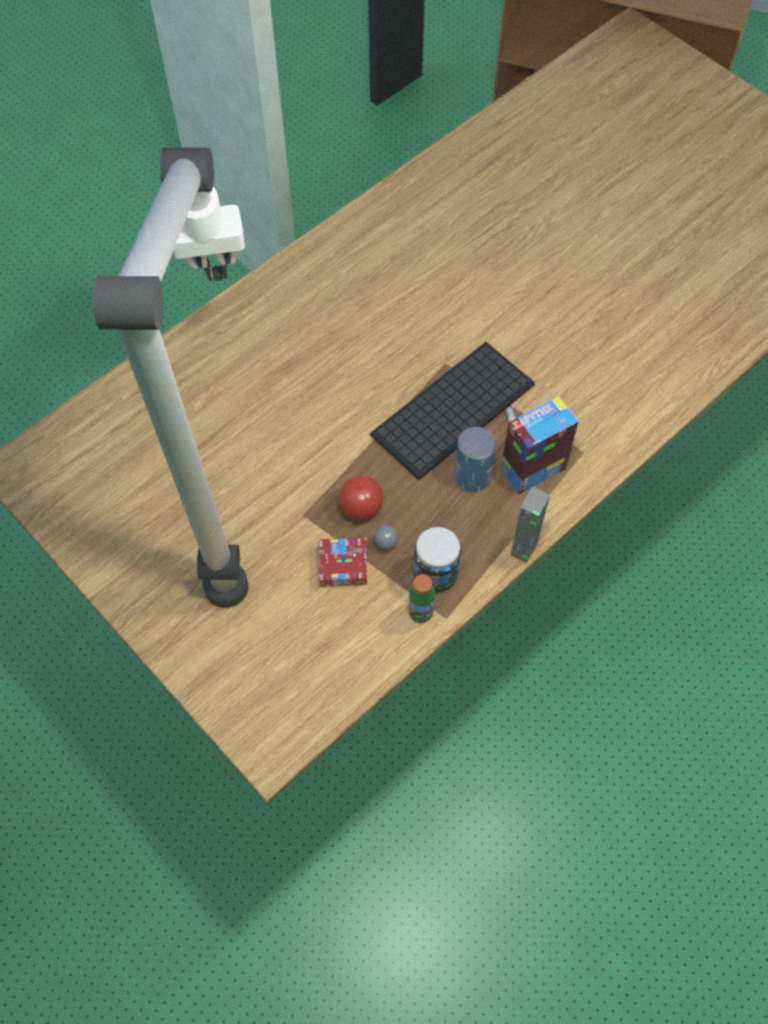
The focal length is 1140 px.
3D distance between the box at (342, 562) and the bottle at (421, 599) (m): 0.17
nearer to lens (the box at (342, 562) / the point at (62, 730)): box at (342, 562)
the bottle at (421, 599) z-depth (m): 1.84
depth reading for the keyboard at (451, 409) (m): 2.10
farther one between the point at (747, 709) and the can at (475, 458): point at (747, 709)
the point at (141, 273) camera depth (m): 1.23
depth order the point at (415, 429) vs the point at (118, 259) - farther: point at (118, 259)
